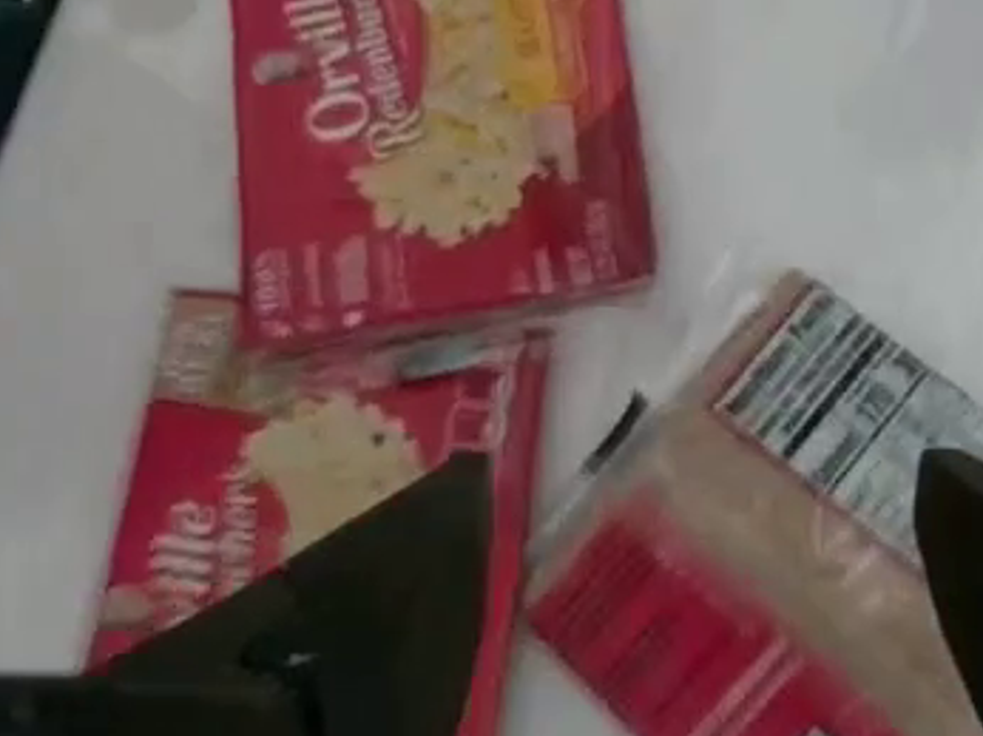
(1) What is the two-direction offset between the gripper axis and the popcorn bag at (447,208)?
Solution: Left by 2.0 inches, then up by 0.1 inches.
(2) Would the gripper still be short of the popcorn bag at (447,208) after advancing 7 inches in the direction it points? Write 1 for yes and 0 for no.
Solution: 0
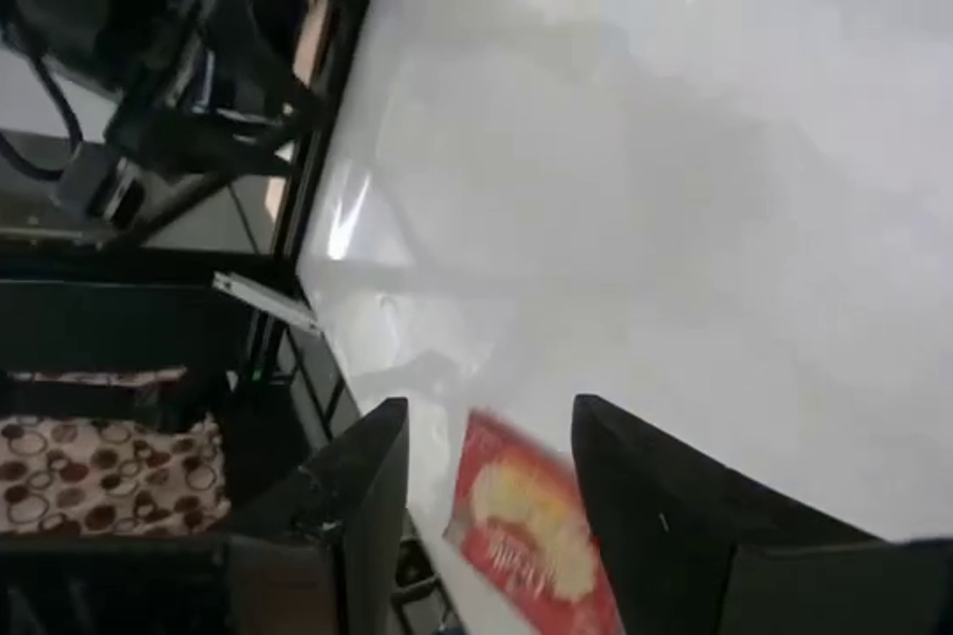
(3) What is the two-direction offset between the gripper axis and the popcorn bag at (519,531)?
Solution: Right by 1.8 inches, then down by 8.2 inches.
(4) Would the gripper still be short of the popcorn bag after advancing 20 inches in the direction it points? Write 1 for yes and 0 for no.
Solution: 0
